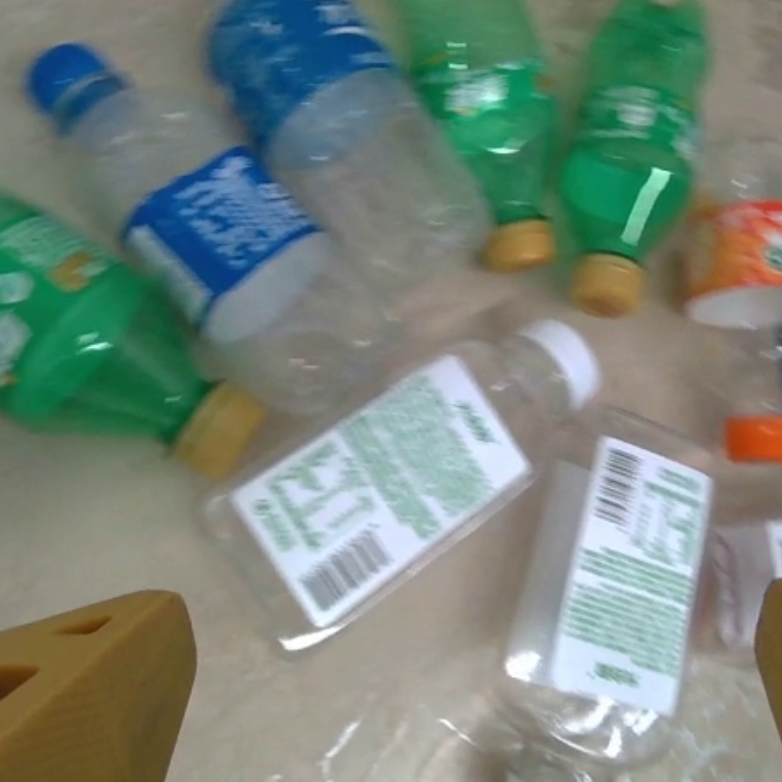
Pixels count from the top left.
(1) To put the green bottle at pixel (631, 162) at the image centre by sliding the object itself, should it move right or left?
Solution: Left.
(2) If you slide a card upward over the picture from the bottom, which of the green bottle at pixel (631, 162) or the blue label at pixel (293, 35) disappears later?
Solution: The blue label.
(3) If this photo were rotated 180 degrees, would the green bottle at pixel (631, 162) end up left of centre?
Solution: Yes.
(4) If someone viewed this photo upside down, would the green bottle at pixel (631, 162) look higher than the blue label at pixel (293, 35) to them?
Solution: Yes.
